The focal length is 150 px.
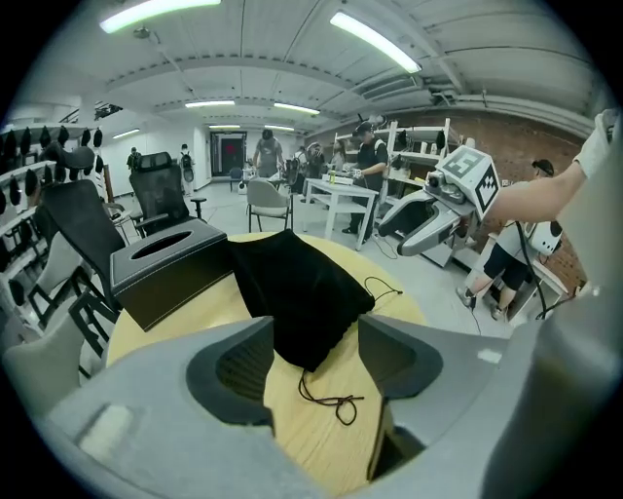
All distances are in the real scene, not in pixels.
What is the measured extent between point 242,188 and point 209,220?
2.441 meters

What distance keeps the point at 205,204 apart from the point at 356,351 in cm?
415.9

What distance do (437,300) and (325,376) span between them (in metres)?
1.695

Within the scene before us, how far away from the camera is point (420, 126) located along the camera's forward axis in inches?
78.03

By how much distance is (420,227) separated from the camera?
0.176 metres

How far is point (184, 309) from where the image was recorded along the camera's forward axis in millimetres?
193

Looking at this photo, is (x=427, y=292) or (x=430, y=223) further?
(x=427, y=292)

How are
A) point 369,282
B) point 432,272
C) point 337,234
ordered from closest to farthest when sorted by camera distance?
point 369,282
point 432,272
point 337,234

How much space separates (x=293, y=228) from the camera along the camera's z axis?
2.370m

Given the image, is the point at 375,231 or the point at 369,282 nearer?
the point at 369,282

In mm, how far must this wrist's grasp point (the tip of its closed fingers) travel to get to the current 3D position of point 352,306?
143

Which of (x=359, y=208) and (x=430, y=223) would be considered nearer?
(x=430, y=223)

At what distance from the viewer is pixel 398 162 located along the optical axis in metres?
2.174

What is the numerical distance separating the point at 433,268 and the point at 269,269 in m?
2.284

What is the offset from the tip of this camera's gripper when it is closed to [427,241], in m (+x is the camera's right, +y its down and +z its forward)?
(0.141, -0.057, 0.056)

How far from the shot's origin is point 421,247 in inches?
6.73

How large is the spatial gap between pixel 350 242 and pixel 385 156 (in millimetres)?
1302

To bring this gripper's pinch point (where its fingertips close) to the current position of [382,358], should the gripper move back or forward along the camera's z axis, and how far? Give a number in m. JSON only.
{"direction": "back", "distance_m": 0.031}

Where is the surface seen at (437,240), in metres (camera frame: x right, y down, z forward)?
(0.165, -0.005, 0.164)

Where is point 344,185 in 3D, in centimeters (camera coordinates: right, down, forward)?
(34.7, -68.8, 164.0)

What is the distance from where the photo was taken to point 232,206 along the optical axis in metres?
3.114

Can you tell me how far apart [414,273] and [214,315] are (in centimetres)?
199.6

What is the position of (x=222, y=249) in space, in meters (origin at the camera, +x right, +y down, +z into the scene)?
(-0.173, 0.011, 0.251)

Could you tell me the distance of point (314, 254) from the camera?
36.2 centimetres

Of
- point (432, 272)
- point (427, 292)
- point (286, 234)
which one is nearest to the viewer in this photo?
point (286, 234)

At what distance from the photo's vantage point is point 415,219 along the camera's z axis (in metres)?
0.226

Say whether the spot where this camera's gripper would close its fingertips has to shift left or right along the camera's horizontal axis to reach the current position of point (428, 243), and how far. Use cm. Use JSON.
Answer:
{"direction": "right", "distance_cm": 14.3}
